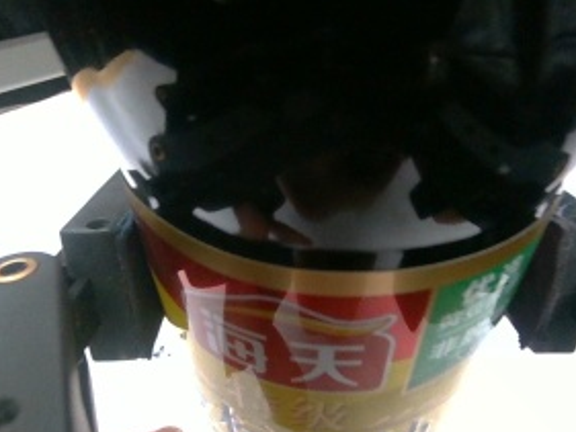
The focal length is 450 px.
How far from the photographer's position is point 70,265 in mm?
81

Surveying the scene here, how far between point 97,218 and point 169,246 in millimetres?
22

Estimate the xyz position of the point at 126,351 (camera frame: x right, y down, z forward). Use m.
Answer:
(-0.032, 0.027, 0.089)

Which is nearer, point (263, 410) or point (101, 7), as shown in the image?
point (101, 7)

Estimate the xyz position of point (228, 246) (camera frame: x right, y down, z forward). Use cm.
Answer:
(-0.8, 0.4, 6.3)

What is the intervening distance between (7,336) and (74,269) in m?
0.020

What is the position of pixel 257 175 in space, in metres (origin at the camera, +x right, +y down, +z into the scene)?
(-0.004, -0.005, 0.054)

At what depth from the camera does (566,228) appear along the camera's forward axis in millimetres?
77

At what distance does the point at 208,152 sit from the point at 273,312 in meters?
0.027

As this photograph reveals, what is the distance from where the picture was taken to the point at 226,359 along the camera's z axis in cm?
7.8

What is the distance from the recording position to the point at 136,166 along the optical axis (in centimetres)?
6.4

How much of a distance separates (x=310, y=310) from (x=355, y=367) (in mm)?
15

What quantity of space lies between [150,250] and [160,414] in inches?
6.59

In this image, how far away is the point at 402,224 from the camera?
57mm

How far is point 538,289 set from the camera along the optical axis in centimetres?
8.6

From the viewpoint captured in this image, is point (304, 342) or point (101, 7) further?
point (304, 342)

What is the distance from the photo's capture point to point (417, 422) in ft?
0.284

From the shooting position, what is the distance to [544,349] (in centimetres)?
8.9

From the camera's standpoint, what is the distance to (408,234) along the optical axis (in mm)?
58

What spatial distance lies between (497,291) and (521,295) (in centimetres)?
2.3
